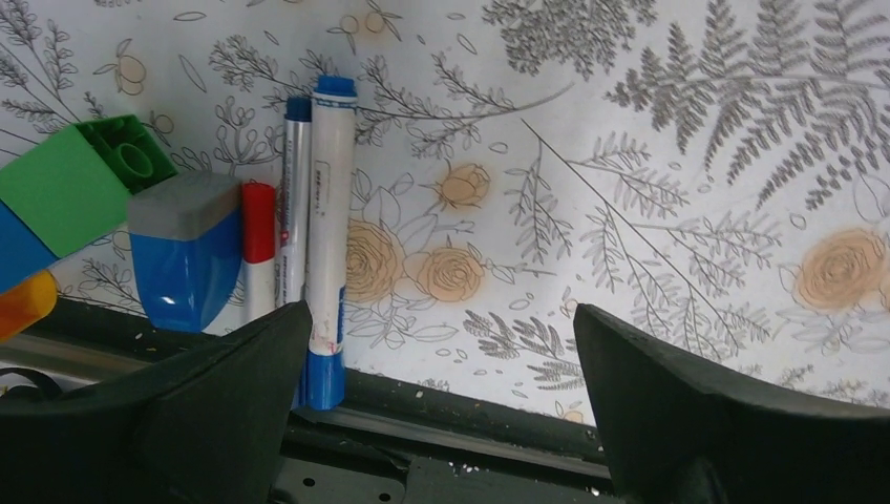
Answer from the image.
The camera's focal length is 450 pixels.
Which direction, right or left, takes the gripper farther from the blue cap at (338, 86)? right
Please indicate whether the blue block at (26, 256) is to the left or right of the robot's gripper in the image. left
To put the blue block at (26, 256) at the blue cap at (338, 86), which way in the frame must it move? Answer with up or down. up
